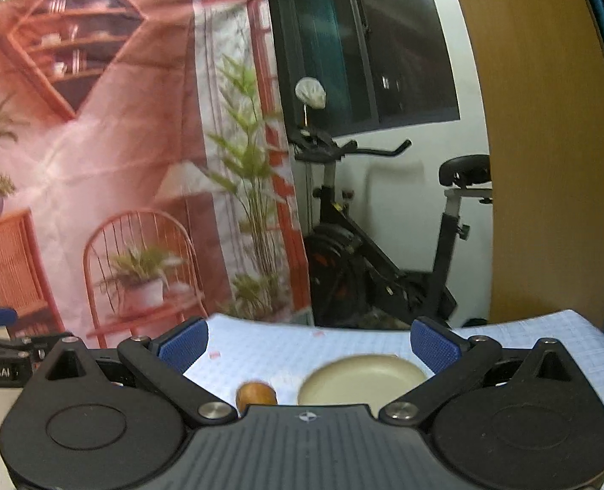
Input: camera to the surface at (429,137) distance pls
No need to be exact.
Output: 124 cm
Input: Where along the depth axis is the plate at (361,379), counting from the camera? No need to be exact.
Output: 47 cm
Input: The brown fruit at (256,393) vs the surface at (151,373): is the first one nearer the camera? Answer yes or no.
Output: no
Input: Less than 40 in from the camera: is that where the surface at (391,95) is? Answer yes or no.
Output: no
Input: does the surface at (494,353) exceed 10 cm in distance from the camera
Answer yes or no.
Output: no
